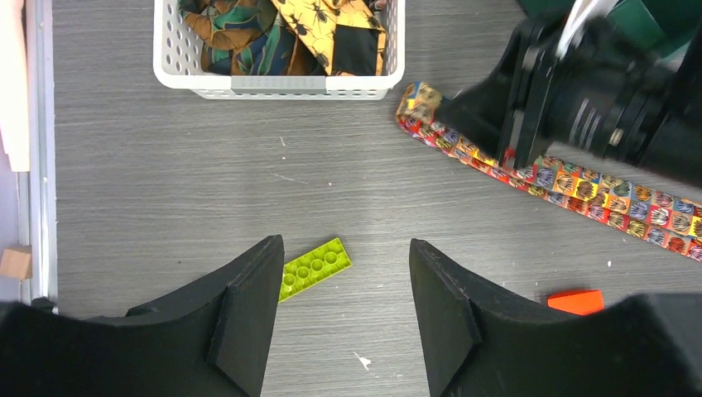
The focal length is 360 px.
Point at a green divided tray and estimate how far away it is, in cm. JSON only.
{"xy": [325, 260], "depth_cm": 36.4}
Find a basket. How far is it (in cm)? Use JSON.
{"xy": [179, 72], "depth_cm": 32.7}
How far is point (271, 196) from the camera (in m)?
0.38
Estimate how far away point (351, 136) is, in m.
0.38
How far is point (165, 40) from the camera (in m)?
0.30
